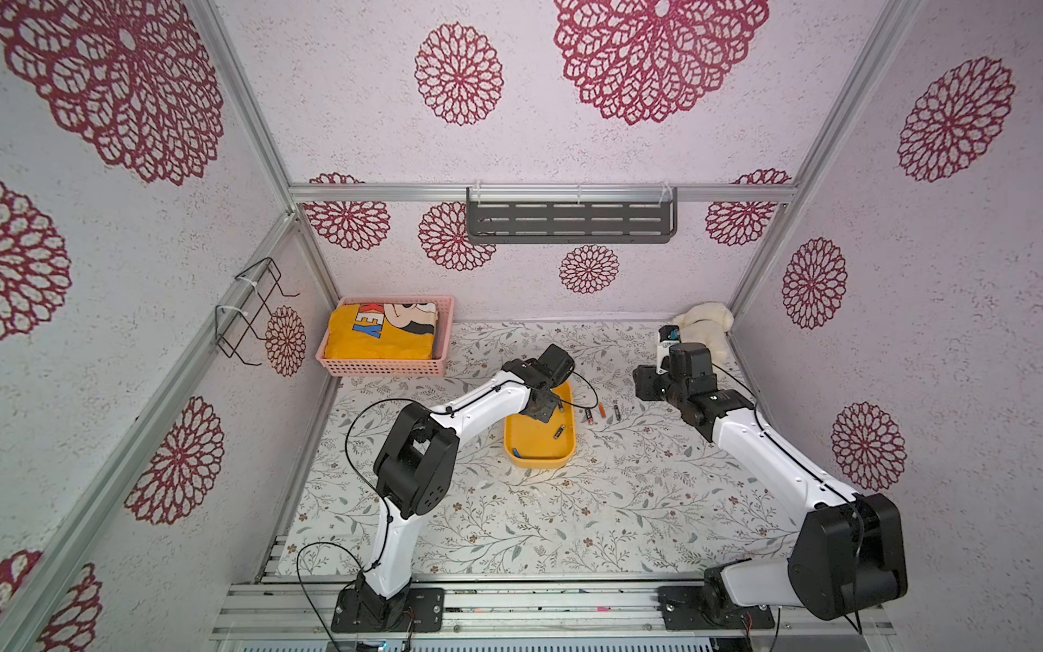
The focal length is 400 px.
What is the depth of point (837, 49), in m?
0.762
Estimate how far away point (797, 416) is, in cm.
99.5
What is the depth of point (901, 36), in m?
0.714
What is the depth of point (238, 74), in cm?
76.1
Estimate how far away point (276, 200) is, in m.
0.934
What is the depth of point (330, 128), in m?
0.857
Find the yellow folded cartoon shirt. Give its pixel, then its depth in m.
(407, 330), 1.128 m
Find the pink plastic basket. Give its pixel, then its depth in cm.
(364, 335), 109.2 cm
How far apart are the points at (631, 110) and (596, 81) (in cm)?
9.5
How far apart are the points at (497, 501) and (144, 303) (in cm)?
70.6
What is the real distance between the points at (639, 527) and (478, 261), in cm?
77.9
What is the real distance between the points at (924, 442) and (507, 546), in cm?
76.3
